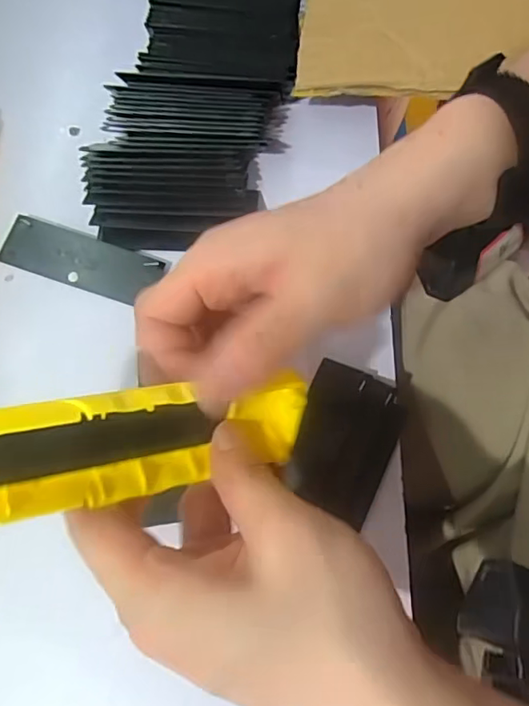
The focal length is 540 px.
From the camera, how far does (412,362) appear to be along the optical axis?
1.050ft

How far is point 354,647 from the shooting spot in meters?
0.161

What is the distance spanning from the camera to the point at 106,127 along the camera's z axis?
1.090 feet

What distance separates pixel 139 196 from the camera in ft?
1.065

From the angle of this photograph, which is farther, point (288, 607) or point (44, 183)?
point (44, 183)

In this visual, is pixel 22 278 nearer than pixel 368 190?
No

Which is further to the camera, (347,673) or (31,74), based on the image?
(31,74)

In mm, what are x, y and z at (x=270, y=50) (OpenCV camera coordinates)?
(5, -191, 335)

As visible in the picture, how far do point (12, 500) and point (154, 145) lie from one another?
0.218 metres

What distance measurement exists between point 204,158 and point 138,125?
45 millimetres

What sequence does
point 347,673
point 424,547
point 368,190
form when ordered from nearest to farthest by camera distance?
point 347,673 → point 368,190 → point 424,547

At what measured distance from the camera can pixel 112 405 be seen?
18.5cm

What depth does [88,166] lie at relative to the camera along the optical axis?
32.8 cm

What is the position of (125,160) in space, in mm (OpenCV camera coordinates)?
(-79, -114, 328)

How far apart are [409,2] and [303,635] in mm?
333

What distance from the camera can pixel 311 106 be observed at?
1.147 feet

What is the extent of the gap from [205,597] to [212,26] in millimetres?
326

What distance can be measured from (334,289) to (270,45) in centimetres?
22.9

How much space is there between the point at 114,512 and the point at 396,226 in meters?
0.143

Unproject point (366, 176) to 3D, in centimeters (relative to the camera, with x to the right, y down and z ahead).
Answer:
(4.1, -7.1, 20.9)

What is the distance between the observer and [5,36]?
389 millimetres

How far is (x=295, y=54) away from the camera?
33.3 cm

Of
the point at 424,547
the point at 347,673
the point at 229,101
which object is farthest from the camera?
the point at 424,547
